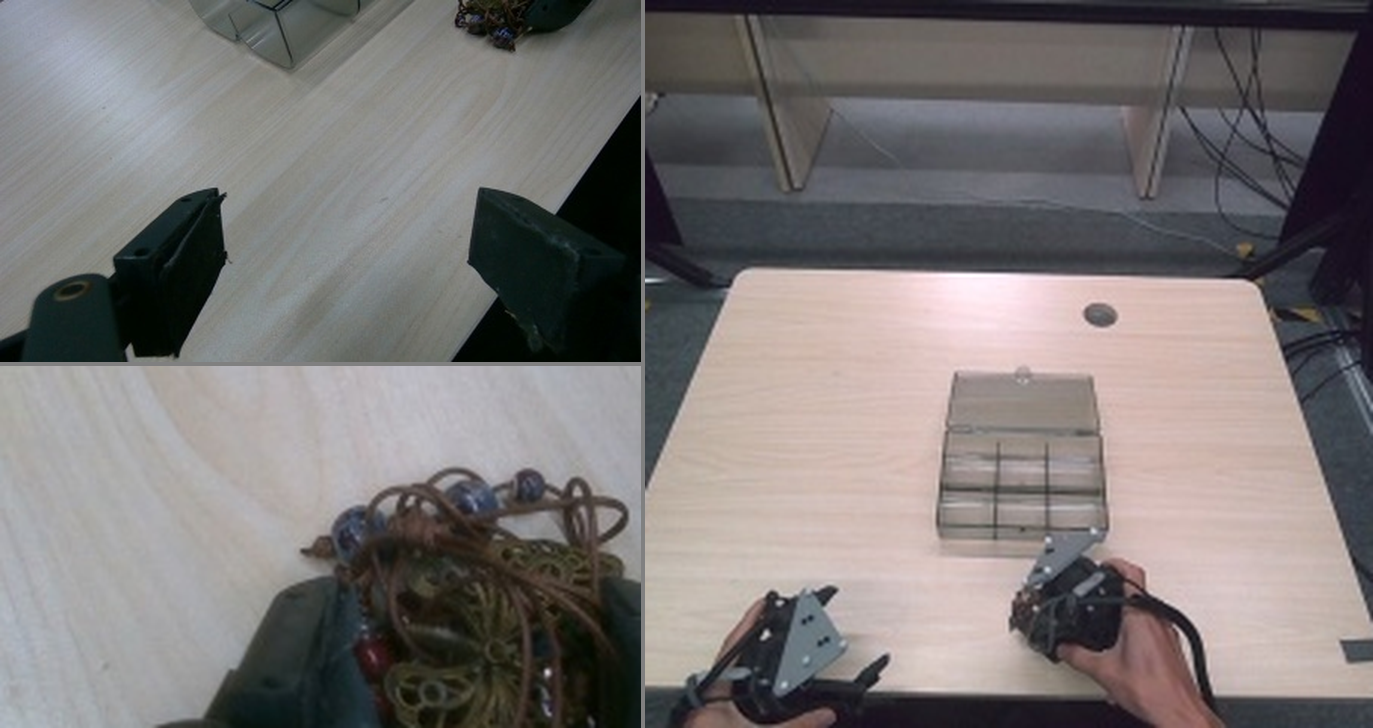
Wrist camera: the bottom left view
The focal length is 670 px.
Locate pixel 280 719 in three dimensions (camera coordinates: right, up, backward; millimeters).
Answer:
(-4, -18, -70)

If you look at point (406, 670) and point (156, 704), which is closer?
point (406, 670)

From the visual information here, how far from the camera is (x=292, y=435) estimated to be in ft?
0.409

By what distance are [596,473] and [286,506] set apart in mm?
55

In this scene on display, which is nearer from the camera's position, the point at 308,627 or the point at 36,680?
the point at 308,627

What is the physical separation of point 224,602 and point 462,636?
0.046 metres

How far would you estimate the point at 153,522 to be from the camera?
0.124m

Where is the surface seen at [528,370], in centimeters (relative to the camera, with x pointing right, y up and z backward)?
(3.8, 3.3, -12.2)

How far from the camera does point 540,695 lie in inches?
3.24

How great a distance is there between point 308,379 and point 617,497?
6.0 centimetres

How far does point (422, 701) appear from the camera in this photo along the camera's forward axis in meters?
0.086

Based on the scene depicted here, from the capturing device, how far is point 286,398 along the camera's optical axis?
0.127 metres

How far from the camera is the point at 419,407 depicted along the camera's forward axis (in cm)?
12.3

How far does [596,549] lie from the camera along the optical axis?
108mm

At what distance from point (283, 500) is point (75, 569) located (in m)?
0.038

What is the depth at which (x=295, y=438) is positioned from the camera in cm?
12.4

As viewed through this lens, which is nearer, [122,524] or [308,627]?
[308,627]

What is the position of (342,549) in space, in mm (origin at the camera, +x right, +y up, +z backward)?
(4, -1, -108)

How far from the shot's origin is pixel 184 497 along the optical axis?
12.4cm
